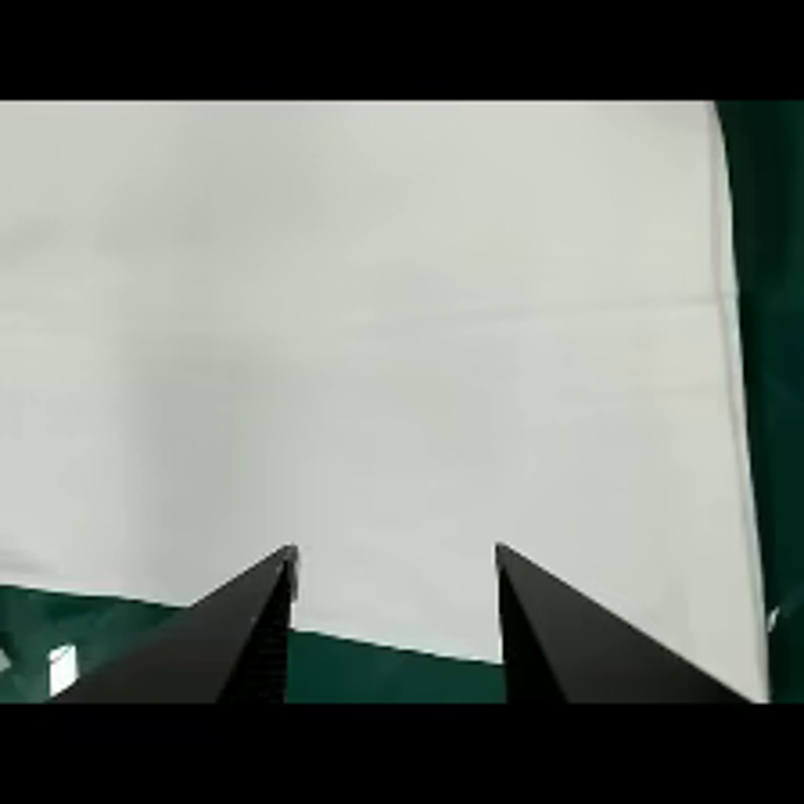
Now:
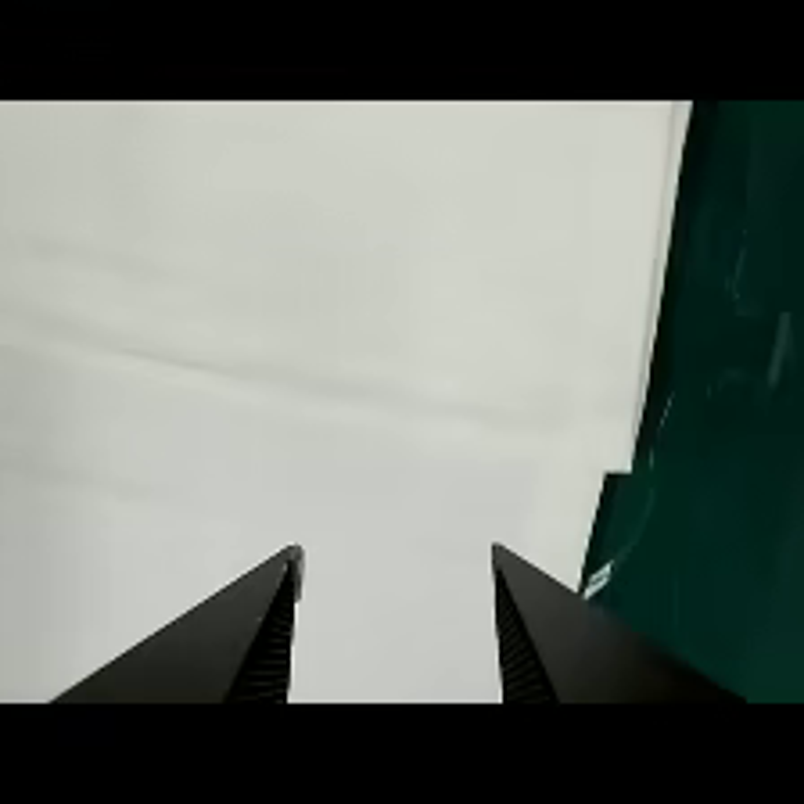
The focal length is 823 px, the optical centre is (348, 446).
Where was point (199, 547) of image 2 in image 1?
[347, 501]
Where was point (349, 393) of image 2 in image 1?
[511, 350]
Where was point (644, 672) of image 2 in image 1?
on the gripper
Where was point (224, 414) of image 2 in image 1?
[382, 368]
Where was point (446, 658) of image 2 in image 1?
hidden
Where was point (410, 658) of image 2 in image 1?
hidden
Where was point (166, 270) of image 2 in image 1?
[338, 224]
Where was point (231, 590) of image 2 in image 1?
on the gripper
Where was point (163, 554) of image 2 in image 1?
[312, 506]
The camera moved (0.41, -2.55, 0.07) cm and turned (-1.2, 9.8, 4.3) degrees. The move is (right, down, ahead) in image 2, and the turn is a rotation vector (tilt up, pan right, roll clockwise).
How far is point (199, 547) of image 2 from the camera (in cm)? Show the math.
In image 1: (347, 501)
Lens distortion: small
With the camera's turn undone = (347, 501) rotated by (1.2, -9.8, -4.3) degrees = (209, 490)
Disparity in y = 490 - 547 = -57 px
Pixels from centre = 490 - 446 = 44 px
Depth = (focal length · move down - pixels from centre · move ahead) / disparity = (823 · (-2.55) - 44 · 0.07) / (-57) = (-2098.65 - 3.08) / (-57) = -2101.73 / (-57) = 36.9 cm
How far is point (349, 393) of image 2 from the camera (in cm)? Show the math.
In image 1: (511, 350)
Lens distortion: small
With the camera's turn undone = (511, 350) rotated by (1.2, -9.8, -4.3) degrees = (360, 328)
Disparity in y = 328 - 393 = -65 px
Pixels from centre = 328 - 446 = -118 px
Depth = (focal length · move down - pixels from centre · move ahead) / disparity = (823 · (-2.55) - (-118) · 0.07) / (-65) = (-2098.65 - (-8.26)) / (-65) = -2090.39 / (-65) = 32.2 cm
